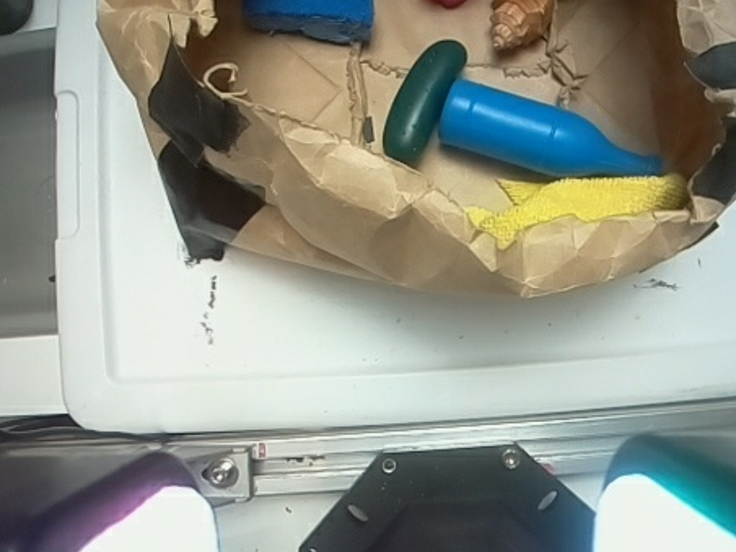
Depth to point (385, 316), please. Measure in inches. 11.1in
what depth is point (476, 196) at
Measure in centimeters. 28.1cm
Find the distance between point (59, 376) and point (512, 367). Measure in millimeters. 247mm
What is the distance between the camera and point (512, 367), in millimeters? 276mm
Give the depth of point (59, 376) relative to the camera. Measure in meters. 0.294m
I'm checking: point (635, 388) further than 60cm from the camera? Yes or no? No
